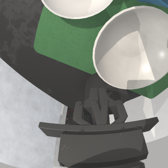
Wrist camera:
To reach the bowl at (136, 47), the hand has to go right.
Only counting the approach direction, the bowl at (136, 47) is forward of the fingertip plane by 9.5 centimetres.
